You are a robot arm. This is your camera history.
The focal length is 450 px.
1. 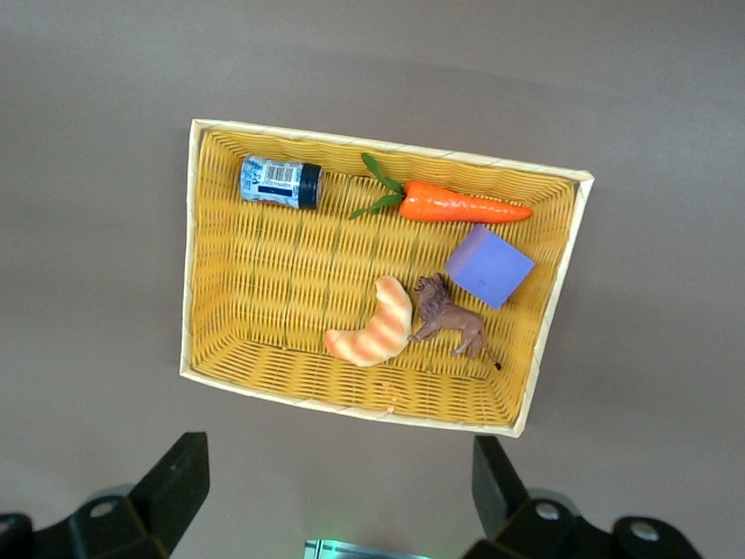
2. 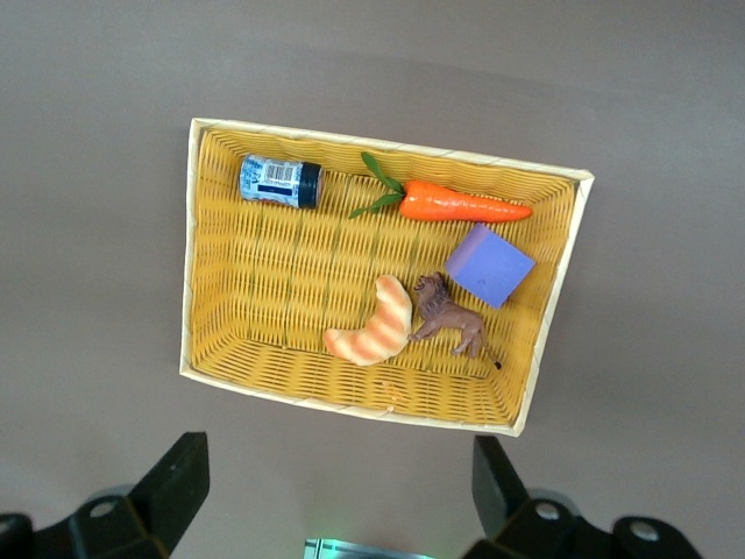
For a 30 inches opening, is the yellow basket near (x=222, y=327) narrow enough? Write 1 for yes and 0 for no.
1
